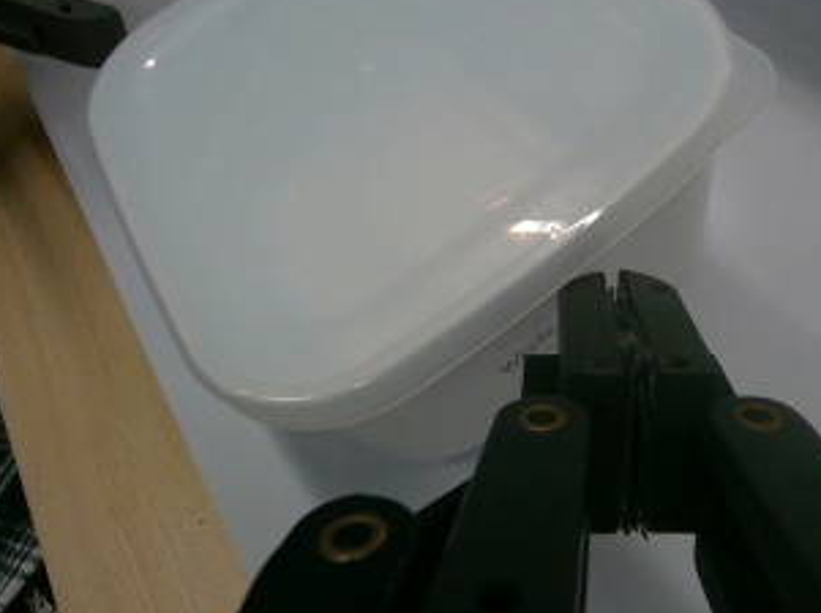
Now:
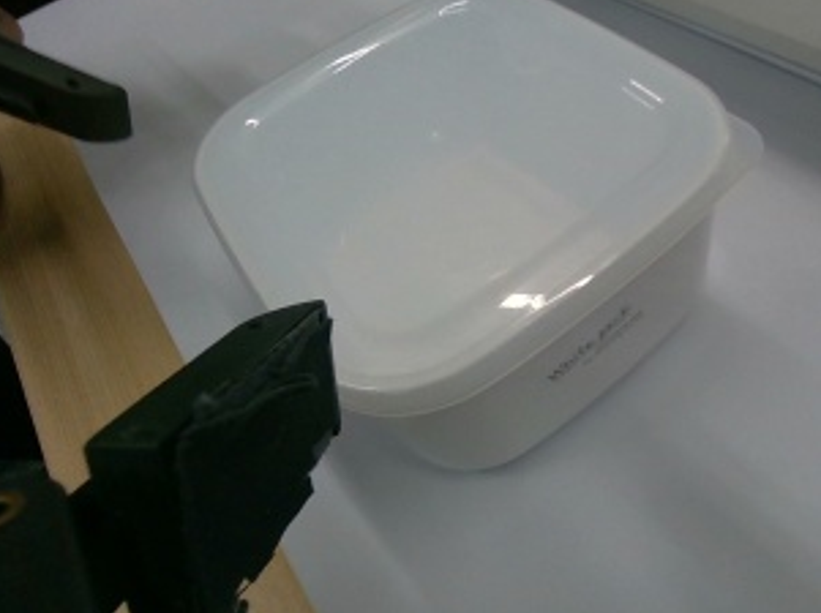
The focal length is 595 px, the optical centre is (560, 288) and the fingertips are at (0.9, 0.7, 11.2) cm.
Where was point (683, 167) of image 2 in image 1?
[671, 109]
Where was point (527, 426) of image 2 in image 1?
[486, 416]
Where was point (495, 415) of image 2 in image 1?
[444, 409]
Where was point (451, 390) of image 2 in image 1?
[371, 401]
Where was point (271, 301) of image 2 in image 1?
[172, 303]
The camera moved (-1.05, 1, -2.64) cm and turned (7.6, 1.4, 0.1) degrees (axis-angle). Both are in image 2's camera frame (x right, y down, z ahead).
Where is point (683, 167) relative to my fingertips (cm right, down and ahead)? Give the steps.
In image 1: (671, 109)
Lens distortion: small
With the camera's turn undone = (671, 109) rotated by (-7.6, -1.4, -0.1) degrees = (653, 193)
Disparity in x = 653 - 683 = -30 px
Pixels from centre = 653 - 560 = 93 px
Depth = (focal length · move right - pixels from centre · move ahead) / disparity = (595 · (-1.05) - 93 · (-2.64)) / (-30) = (-624.75 - (-245.52)) / (-30) = -379.23 / (-30) = 12.6 cm
Right of the camera = (x - centre x) · depth / focal length = (683 - 560) · 12.6 / 595 = 2.6 cm
Down from the camera = (y - centre y) · depth / focal length = (167 - 288) · 12.6 / 595 = -2.6 cm
Offset = (right, down, depth) - fingertips = (2.6, -2.6, 12.6) - (0.9, 0.7, 11.2) = (1.7, -3.3, 1.4) cm
Between the fingers? no
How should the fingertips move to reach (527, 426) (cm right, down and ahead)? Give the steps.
In image 1: (486, 416)
Lens distortion: small
With the camera's turn undone = (486, 416) rotated by (-7.6, -1.4, -0.1) degrees = (468, 502)
Disparity in y = 502 - 426 = 76 px
Pixels from centre = 502 - 288 = 214 px
Depth = (focal length · move down - pixels from centre · move ahead) / disparity = (595 · 1 - 214 · (-2.64)) / 76 = (595 - (-564.96)) / 76 = 1159.96 / 76 = 15.3 cm
Right of the camera = (x - centre x) · depth / focal length = (527 - 560) · 15.3 / 595 = -0.8 cm
Down from the camera = (y - centre y) · depth / focal length = (426 - 288) · 15.3 / 595 = 3.5 cm
Offset = (right, down, depth) - fingertips = (-0.8, 3.5, 15.3) - (0.9, 0.7, 11.2) = (-1.7, 2.8, 4.1) cm
Between the fingers? no
